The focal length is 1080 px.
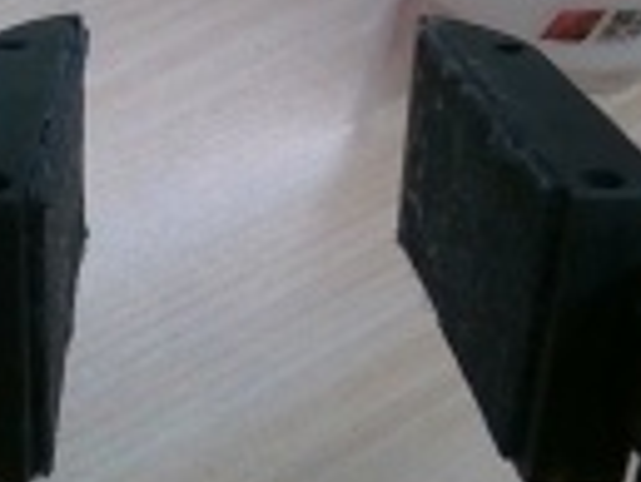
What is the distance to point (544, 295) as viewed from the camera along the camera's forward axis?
0.085 m

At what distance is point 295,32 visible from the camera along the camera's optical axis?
19.6 centimetres

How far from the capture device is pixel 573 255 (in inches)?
3.28

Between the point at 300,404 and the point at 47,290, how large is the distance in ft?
0.273

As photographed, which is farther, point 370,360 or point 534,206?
point 370,360

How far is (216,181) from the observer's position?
17.7cm

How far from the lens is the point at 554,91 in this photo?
9.8cm

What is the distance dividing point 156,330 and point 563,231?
0.296 ft

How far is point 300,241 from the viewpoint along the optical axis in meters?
0.175

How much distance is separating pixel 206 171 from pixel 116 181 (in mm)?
15

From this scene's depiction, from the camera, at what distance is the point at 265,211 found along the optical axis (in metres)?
0.176

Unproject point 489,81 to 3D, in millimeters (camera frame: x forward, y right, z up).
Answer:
(99, 15, 14)

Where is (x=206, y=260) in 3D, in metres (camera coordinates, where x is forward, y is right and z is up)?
(0.169, -0.018, -0.003)

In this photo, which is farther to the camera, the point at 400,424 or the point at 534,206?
the point at 400,424

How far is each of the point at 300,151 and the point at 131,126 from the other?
0.095 feet

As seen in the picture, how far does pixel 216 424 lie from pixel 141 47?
69 millimetres

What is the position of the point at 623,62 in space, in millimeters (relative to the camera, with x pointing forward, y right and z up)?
(193, 52, 31)

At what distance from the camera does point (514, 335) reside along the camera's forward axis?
9.0 cm

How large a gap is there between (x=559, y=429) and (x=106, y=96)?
0.112 metres

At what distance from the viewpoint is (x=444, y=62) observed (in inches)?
4.11
